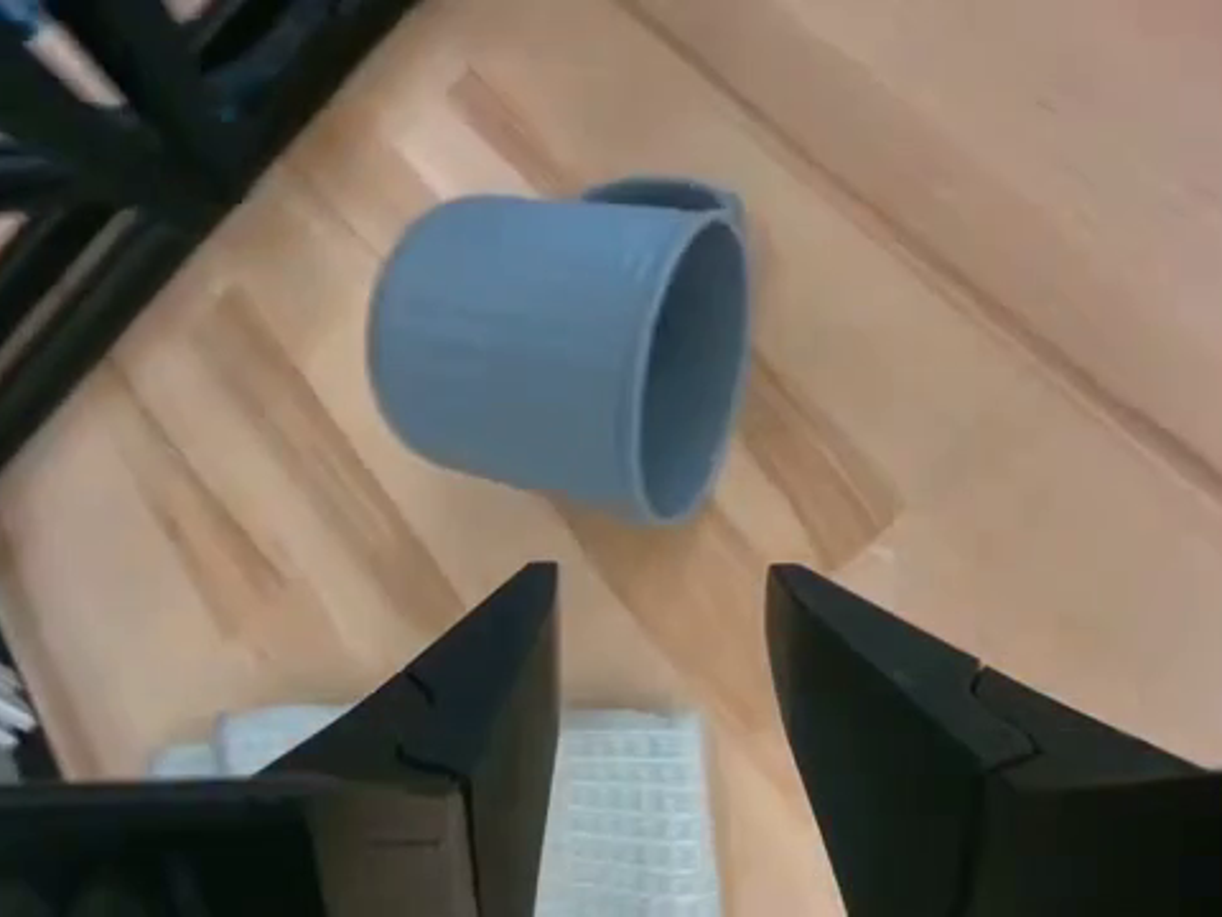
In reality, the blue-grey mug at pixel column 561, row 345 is 7 cm wide.
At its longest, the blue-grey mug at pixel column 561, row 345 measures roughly 11 cm.
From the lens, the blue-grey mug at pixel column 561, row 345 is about 20 cm away.
